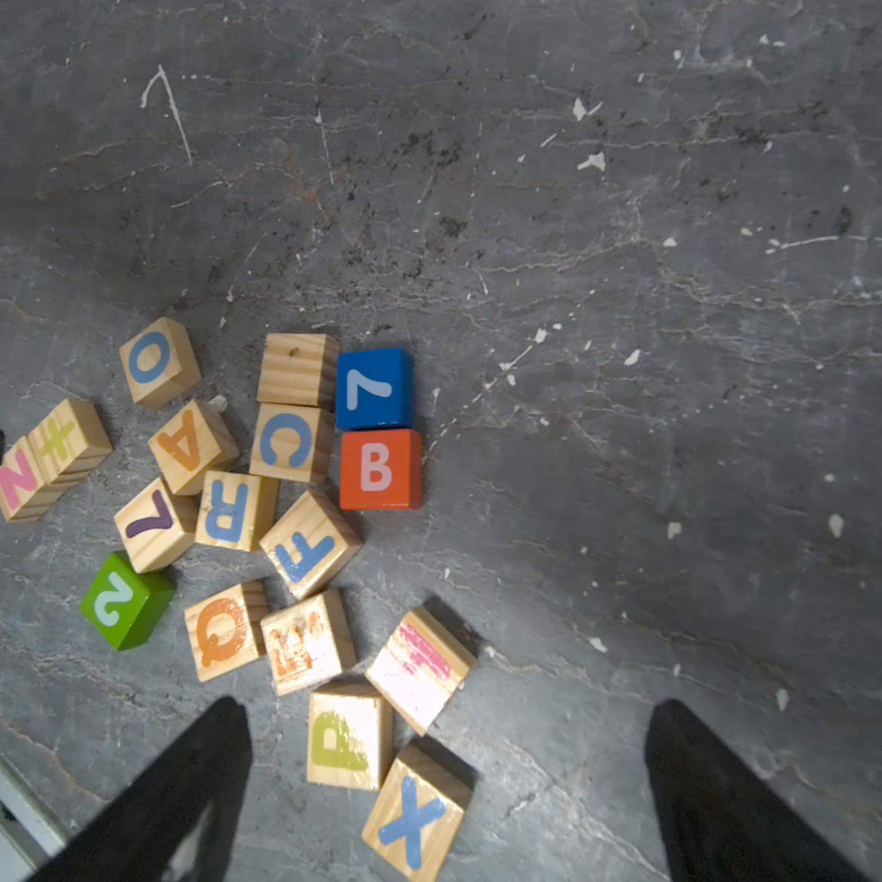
estimated width of the wooden block at column 424, row 665:
3.0 cm
viewer distance to the wooden block at column 424, row 665:
18.4 cm
